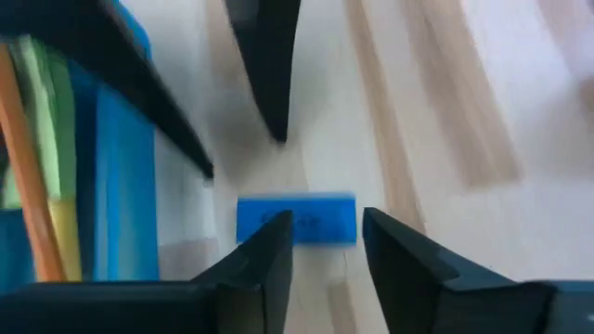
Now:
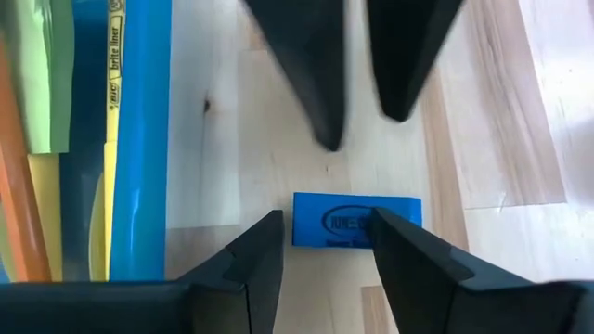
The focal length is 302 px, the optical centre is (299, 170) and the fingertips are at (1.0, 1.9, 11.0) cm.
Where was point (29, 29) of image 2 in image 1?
[41, 108]
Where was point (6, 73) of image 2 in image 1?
[30, 143]
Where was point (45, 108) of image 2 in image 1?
[55, 168]
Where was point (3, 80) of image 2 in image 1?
[27, 146]
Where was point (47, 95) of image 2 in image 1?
[58, 156]
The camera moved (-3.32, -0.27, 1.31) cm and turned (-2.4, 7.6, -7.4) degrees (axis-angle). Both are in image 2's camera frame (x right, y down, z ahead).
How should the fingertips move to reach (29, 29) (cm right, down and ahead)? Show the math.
In image 1: (41, 108)
Lens distortion: small
Without the rotation = (41, 108) rotated by (2.4, -7.6, 7.4) degrees = (-28, 45)
Shift in x = -28 - 29 = -57 px
Pixels from centre = -28 - 299 = -327 px
Depth = (focal length * move right - pixels from centre * move ahead) / shift = (302 * (-3.32) - (-327) * 1.31) / (-57) = (-1002.64 - (-428.37)) / (-57) = -574.27 / (-57) = 10.1 cm
Right of the camera ≈ -9.2 cm
Down from the camera ≈ -4.7 cm
From the fingertips = (right, down, depth) - fingertips = (-9.2, -4.7, 10.1) - (1.0, 1.9, 11.0) = (-10.2, -6.6, -0.9) cm
Between the fingers? no
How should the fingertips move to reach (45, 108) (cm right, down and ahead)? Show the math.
In image 1: (55, 168)
Lens distortion: small
Without the rotation = (55, 168) rotated by (2.4, -7.6, 7.4) degrees = (-17, 116)
Shift in x = -17 - 45 = -62 px
Pixels from centre = -17 - 299 = -316 px
Depth = (focal length * move right - pixels from centre * move ahead) / shift = (302 * (-3.32) - (-316) * 1.31) / (-62) = (-1002.64 - (-413.96)) / (-62) = -588.68 / (-62) = 9.5 cm
Right of the camera ≈ -8.1 cm
Down from the camera ≈ -2.0 cm
From the fingertips = (right, down, depth) - fingertips = (-8.1, -2.0, 9.5) - (1.0, 1.9, 11.0) = (-9.1, -3.9, -1.5) cm
Between the fingers? no
